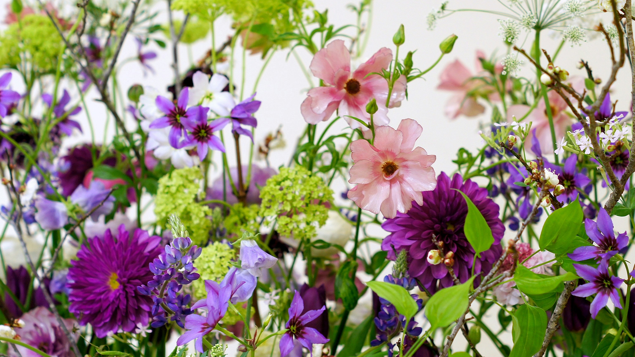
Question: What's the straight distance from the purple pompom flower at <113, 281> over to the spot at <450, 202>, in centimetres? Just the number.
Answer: 23.7

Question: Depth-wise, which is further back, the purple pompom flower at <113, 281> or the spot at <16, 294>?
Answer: spot at <16, 294>

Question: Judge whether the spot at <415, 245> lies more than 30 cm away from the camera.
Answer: Yes.

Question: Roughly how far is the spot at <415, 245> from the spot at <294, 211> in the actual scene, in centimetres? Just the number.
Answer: 10.2

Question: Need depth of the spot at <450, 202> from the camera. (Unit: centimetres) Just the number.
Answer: 43.5

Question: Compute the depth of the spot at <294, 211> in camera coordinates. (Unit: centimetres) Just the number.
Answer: 49.5

